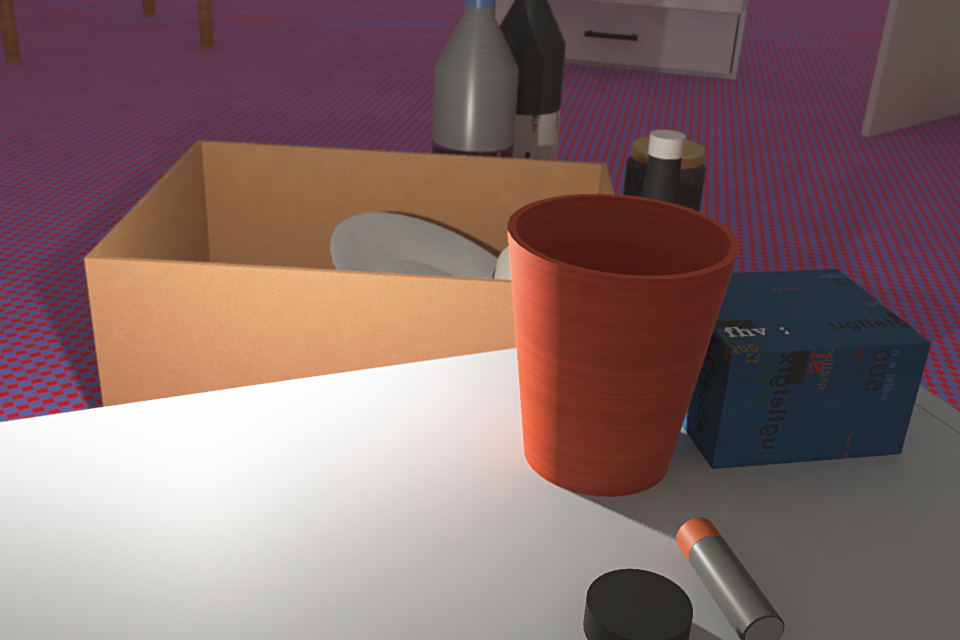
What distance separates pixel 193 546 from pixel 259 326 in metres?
0.42

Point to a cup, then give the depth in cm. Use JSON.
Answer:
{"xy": [611, 332], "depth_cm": 35.0}

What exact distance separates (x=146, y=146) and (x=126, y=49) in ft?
2.24

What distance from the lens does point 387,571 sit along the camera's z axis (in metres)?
0.35

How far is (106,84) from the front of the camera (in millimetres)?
1856

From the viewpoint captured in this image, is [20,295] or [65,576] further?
[20,295]

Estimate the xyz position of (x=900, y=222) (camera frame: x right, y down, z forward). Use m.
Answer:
(0.572, -0.133, 1.407)

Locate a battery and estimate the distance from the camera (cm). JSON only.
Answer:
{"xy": [729, 582], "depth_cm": 33.0}

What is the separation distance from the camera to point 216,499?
377 millimetres

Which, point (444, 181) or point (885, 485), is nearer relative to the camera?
point (885, 485)

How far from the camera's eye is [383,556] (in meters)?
0.35

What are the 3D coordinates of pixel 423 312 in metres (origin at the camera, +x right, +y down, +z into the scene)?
(-0.041, -0.005, 0.756)

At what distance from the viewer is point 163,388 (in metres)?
0.79

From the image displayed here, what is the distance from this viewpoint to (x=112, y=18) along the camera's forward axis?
239.8 cm

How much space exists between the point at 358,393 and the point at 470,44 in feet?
2.20

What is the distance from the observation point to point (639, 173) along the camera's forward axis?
1137mm

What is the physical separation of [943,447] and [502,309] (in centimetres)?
37.0

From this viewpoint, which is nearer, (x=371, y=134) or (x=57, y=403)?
(x=57, y=403)

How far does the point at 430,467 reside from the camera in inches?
15.83
